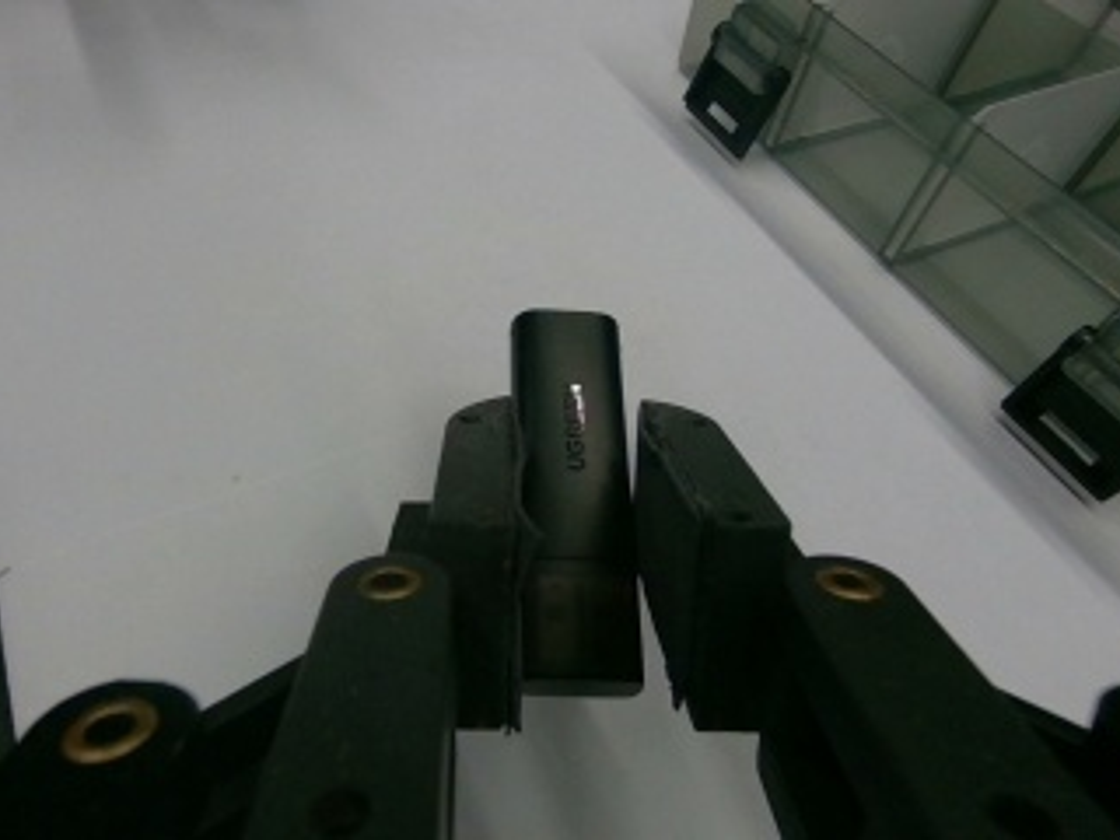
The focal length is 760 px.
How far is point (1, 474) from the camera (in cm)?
13.8
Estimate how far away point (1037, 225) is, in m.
0.15
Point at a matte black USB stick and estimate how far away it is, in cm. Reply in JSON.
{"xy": [579, 617], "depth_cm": 8.4}
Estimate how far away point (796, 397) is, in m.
0.16
